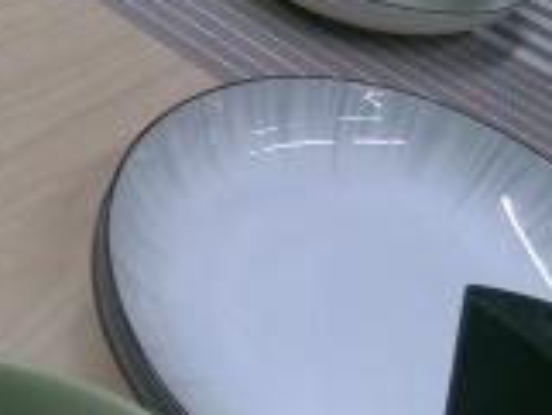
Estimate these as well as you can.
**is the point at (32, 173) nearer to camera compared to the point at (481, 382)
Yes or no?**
no

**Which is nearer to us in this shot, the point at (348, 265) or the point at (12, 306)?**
the point at (12, 306)

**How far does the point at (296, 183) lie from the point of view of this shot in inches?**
about 11.0 inches

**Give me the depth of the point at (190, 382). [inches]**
about 8.1 inches

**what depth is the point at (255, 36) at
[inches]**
about 14.8 inches

